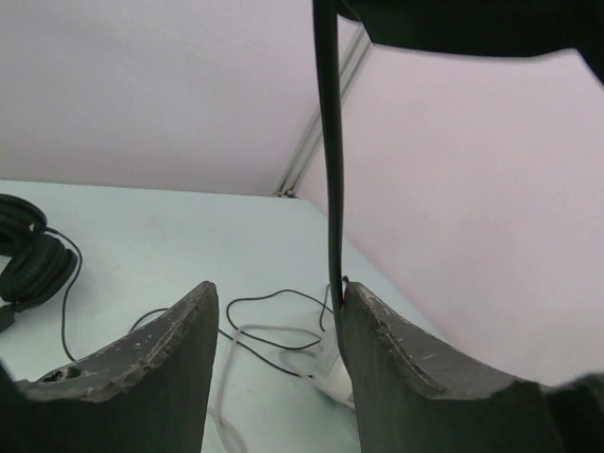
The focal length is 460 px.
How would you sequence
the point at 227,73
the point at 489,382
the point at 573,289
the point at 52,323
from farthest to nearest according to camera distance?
1. the point at 227,73
2. the point at 573,289
3. the point at 52,323
4. the point at 489,382

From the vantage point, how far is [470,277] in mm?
715

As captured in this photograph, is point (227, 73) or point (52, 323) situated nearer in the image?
point (52, 323)

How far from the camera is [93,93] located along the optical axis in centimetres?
62.6

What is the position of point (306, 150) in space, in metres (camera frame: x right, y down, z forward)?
(0.009, -0.155, 0.934)

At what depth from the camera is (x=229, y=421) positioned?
41.5 cm

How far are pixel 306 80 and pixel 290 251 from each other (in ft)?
1.074

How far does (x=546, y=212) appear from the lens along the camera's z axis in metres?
0.643

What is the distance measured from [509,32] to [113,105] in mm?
674

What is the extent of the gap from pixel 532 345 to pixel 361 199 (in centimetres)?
37.1

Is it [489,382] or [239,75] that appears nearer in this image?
[489,382]

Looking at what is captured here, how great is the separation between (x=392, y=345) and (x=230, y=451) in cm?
35.4

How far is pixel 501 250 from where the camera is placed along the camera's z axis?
683 mm

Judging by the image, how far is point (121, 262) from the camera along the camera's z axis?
524 millimetres

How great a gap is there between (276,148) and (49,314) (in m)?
0.571

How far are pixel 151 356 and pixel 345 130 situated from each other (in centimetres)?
83.4

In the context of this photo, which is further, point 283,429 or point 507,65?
point 507,65

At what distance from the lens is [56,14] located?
21.31 inches

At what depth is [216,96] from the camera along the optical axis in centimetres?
74.7

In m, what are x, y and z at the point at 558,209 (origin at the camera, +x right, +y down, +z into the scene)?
(0.349, -0.023, 0.634)

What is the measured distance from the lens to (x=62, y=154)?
0.652 m

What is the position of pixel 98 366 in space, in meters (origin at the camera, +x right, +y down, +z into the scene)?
(-0.036, 0.025, 0.078)

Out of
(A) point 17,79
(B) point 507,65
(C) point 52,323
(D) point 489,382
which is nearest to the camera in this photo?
(D) point 489,382
